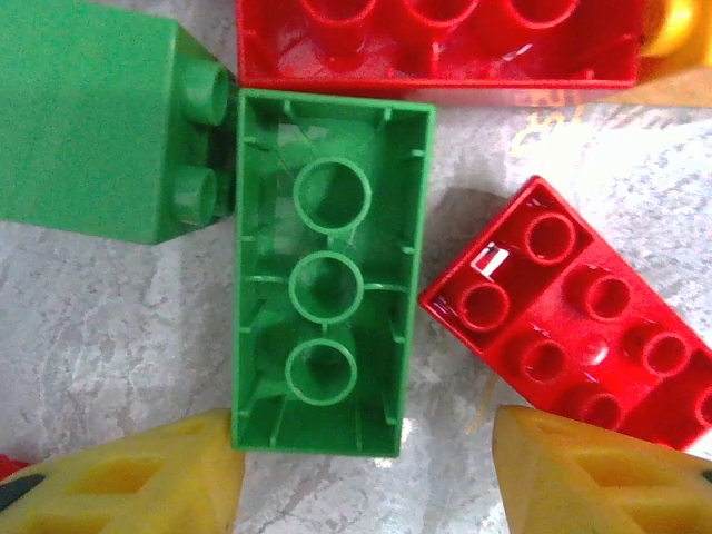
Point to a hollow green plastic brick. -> (x=323, y=300)
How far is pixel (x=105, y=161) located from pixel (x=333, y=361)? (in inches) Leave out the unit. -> 2.4
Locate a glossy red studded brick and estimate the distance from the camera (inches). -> (x=579, y=334), 3.3 inches
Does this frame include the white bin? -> No
